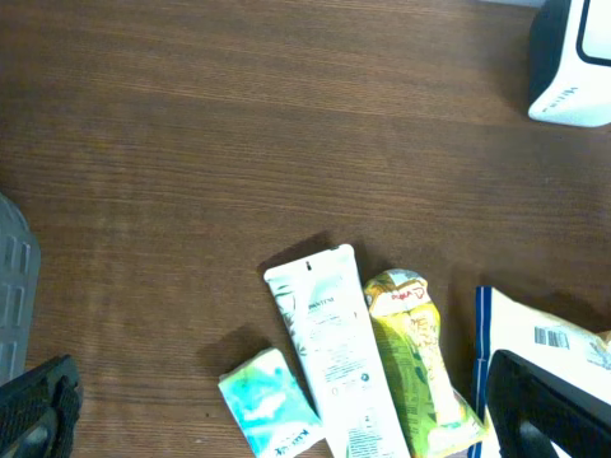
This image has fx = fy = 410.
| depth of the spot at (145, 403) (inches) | 12.5 |
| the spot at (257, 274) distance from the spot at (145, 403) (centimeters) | 13.5 |
